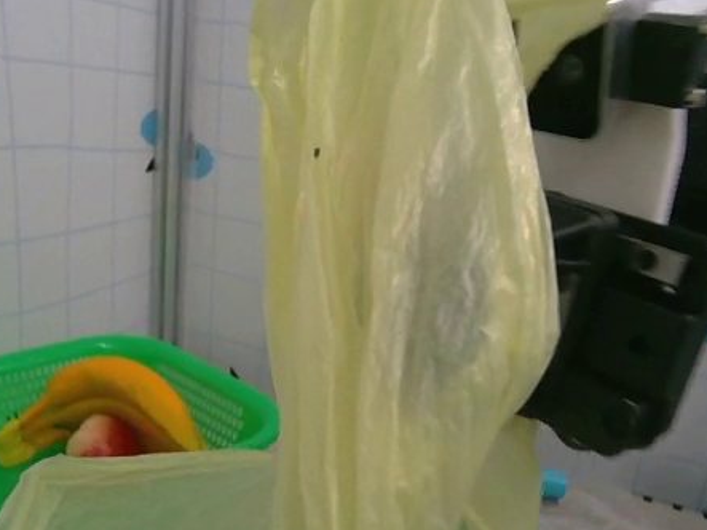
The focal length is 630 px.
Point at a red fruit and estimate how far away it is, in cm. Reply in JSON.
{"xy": [102, 435], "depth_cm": 56.0}
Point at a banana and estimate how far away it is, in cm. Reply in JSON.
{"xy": [120, 387], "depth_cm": 56.1}
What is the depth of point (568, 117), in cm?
18.6
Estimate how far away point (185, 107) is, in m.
0.82
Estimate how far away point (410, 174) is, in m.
0.08
